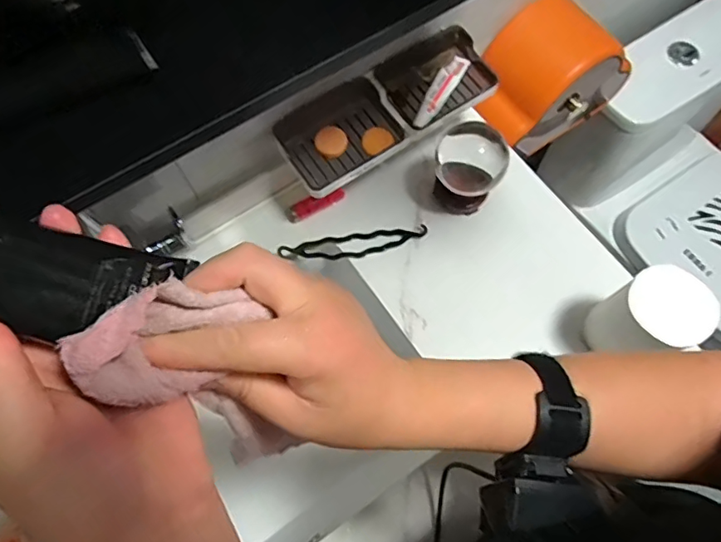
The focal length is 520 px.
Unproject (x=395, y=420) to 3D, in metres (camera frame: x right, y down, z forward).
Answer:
(0.019, 0.080, 0.282)

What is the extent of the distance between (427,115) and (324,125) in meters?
0.126

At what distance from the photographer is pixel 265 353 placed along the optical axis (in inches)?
9.42

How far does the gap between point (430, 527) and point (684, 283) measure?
0.366 metres

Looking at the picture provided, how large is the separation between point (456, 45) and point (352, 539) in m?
0.603

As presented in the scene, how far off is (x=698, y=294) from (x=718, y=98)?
2.660 feet

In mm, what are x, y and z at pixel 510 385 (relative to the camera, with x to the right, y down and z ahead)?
(93, 71, 325)

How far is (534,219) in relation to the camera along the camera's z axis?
2.256 feet

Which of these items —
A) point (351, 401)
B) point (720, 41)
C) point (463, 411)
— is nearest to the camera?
point (351, 401)

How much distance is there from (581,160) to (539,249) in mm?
654

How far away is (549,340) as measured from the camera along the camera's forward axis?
65.1cm

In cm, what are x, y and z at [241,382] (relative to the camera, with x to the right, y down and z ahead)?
(-5.9, 5.6, 26.0)

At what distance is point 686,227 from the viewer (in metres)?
1.104

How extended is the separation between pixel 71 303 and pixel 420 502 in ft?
1.522

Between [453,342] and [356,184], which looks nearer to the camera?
[453,342]

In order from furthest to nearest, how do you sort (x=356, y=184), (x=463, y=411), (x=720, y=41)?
(x=720, y=41) → (x=356, y=184) → (x=463, y=411)

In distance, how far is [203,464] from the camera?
243 mm

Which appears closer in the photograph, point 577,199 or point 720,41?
point 720,41

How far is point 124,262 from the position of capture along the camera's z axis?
0.239 meters

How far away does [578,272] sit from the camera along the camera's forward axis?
0.682 metres

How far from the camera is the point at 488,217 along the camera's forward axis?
68.4cm

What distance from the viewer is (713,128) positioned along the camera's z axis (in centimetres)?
119.7

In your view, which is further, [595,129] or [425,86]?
[595,129]
